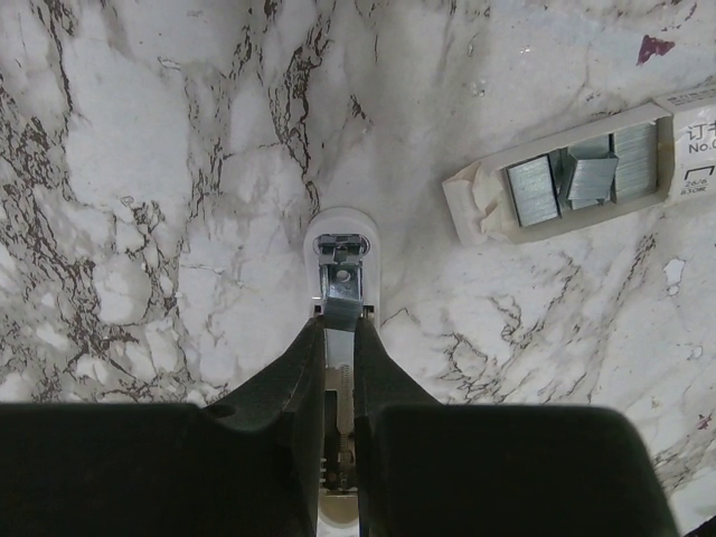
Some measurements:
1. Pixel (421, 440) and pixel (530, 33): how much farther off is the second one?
3.5 inches
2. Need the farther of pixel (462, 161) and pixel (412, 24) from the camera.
pixel (462, 161)
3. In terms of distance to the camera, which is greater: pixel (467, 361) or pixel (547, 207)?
pixel (467, 361)
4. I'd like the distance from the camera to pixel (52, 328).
7.7 inches
